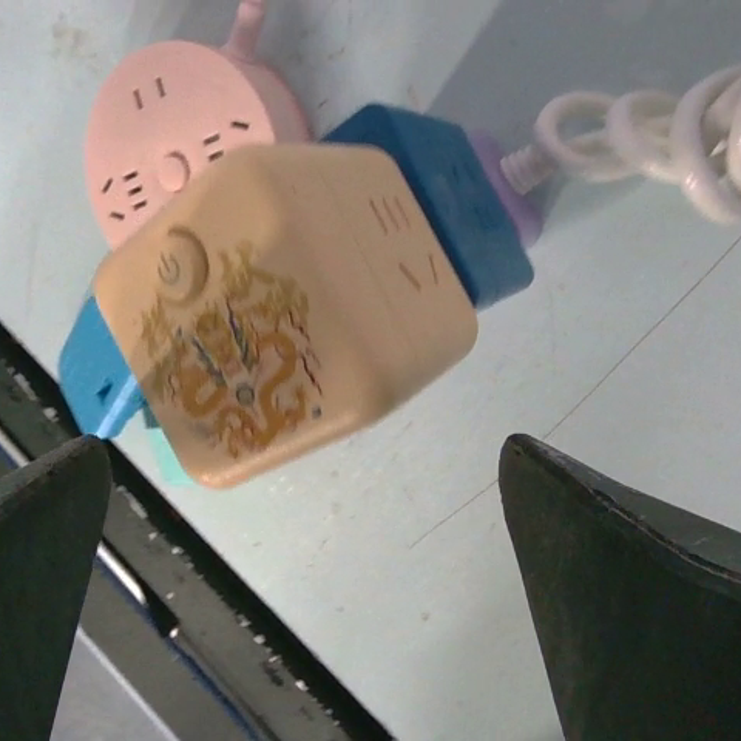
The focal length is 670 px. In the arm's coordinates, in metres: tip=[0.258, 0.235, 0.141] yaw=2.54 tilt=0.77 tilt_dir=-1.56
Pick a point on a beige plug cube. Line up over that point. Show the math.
Beige plug cube: pixel (286, 307)
Where the gripper would land: (300, 451)
Gap right in the picture ≈ 0.010 m, after correcting for the viewing angle (in raw pixels, the point is left of the landing spot)
Gap up in the picture ≈ 0.037 m
Picture right, in the arm's axes = (cos(yaw), sin(yaw)) = (cos(2.54), sin(2.54)) = (-0.824, 0.566)
Picture up, in the arm's axes = (-sin(yaw), cos(yaw)) = (-0.566, -0.824)
Move = gap right × picture right + gap up × picture up = 0.010 × (-0.824, 0.566) + 0.037 × (-0.566, -0.824) = (-0.029, -0.025) m
Target = tip + move = (0.258, 0.235) + (-0.029, -0.025) = (0.229, 0.210) m
Distance to move = √((-0.029)² + (-0.025)²) = 0.038 m
Already lined up (within 0.02 m)? 0.038 ≥ 0.02, so no
